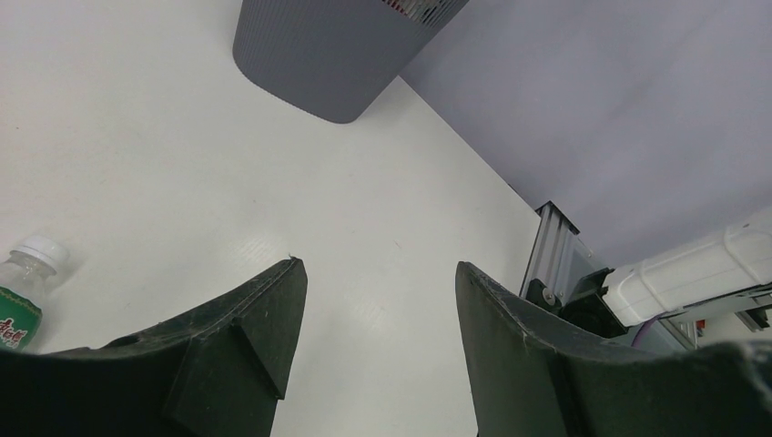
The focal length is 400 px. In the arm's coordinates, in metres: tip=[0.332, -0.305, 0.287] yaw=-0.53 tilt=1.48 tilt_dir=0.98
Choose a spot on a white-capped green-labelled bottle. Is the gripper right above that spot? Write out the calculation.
White-capped green-labelled bottle: pixel (38, 255)
Spot straight below the gripper: (221, 384)
Gap right in the picture ≈ -0.153 m
Gap up in the picture ≈ 0.063 m
Picture right, in the arm's axes = (cos(yaw), sin(yaw)) = (cos(-0.53), sin(-0.53)) = (0.863, -0.506)
Picture up, in the arm's axes = (-sin(yaw), cos(yaw)) = (0.506, 0.863)
Move = gap right × picture right + gap up × picture up = -0.153 × (0.863, -0.506) + 0.063 × (0.506, 0.863) = (-0.100, 0.132) m
Goal = tip + move = (0.332, -0.305) + (-0.100, 0.132) = (0.232, -0.173) m
Length of the move = √((-0.100)² + 0.132²) = 0.166 m
Lined up (within 0.02 m)? 0.166 ≥ 0.02, so no
